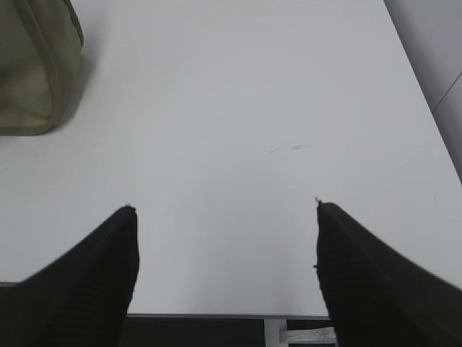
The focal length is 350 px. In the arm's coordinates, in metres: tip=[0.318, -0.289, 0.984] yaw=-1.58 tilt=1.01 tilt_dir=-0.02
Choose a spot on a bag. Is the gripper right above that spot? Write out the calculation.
Bag: at (32, 65)
Where the gripper would land: (219, 333)
Gap right in the picture ≈ -0.203 m
Gap up in the picture ≈ 0.257 m
Picture right, in the arm's axes = (cos(yaw), sin(yaw)) = (cos(-1.58), sin(-1.58)) = (-0.009, -1.000)
Picture up, in the arm's axes = (-sin(yaw), cos(yaw)) = (1.000, -0.009)
Move = gap right × picture right + gap up × picture up = -0.203 × (-0.009, -1.000) + 0.257 × (1.000, -0.009) = (0.259, 0.201) m
Target = tip + move = (0.318, -0.289) + (0.259, 0.201) = (0.577, -0.088) m
Length of the move = √(0.259² + 0.201²) = 0.328 m
Lined up (within 0.02 m)? 0.328 ≥ 0.02, so no
